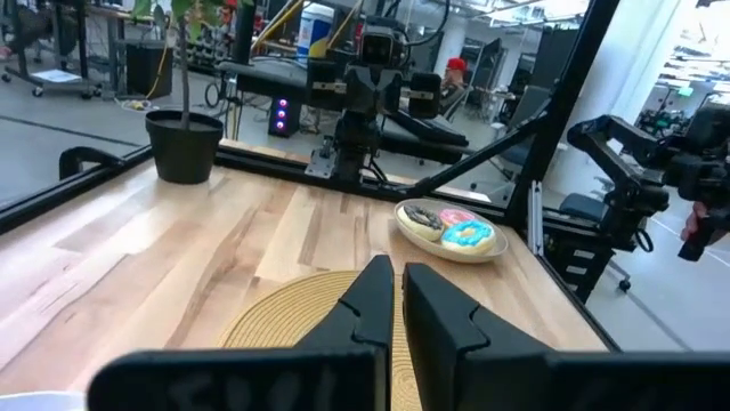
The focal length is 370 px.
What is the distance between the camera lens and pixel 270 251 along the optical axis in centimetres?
49.3

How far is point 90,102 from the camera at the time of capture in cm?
367.8

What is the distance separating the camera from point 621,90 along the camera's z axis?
331.8 centimetres

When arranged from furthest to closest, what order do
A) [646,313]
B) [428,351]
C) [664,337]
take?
[646,313] > [664,337] > [428,351]

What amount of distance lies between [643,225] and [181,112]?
963 millimetres

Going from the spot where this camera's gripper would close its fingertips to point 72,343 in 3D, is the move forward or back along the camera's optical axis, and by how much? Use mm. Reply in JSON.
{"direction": "forward", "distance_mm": 194}

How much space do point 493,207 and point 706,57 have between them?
144.49 inches

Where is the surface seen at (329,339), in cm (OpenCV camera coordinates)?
(-0.6, 2.1, 6.0)

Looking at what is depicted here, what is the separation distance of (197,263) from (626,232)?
831 millimetres

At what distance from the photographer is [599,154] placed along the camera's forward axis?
0.812 meters

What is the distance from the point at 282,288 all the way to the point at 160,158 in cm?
33.3

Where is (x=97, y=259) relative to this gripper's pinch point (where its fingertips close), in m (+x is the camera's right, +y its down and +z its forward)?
(-0.306, 0.036, 0.291)

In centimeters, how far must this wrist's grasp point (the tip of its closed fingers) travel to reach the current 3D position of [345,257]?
41.5

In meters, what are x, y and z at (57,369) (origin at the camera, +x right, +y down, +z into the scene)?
(-0.238, 0.123, 0.280)

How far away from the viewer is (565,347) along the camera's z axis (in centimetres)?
44.4

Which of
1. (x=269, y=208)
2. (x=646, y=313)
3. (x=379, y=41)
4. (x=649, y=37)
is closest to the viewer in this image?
(x=379, y=41)

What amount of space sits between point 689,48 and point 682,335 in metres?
2.507

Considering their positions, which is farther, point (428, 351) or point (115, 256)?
point (115, 256)

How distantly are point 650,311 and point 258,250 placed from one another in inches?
107.07

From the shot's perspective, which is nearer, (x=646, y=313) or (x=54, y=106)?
(x=646, y=313)

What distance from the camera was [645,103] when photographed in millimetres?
3318

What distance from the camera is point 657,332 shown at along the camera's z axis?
2.097 metres

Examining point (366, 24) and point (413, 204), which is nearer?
point (366, 24)

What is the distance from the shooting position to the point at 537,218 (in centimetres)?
71.2

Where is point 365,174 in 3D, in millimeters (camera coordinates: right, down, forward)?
(-5, -77, 809)

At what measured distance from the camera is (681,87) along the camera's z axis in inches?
126.25

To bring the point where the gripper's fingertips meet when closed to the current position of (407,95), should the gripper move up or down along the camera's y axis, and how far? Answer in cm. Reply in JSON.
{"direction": "up", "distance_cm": 18.4}
